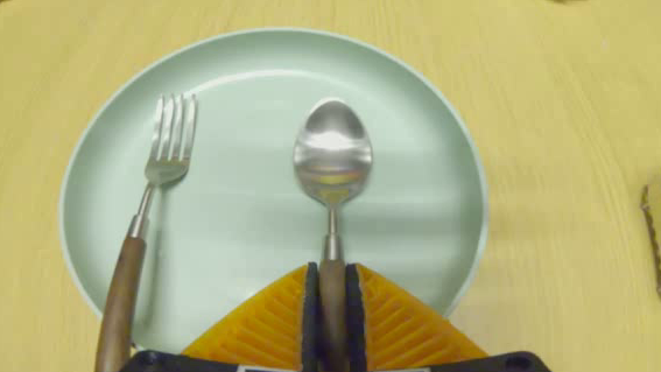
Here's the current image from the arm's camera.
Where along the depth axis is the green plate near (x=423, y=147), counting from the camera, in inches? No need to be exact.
8in

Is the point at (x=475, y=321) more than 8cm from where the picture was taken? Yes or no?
yes

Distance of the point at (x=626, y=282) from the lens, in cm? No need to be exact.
17cm

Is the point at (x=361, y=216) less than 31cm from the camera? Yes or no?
yes

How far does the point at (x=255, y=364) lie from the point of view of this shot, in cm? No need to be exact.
9cm

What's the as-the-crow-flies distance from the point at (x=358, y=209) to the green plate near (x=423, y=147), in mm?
51mm

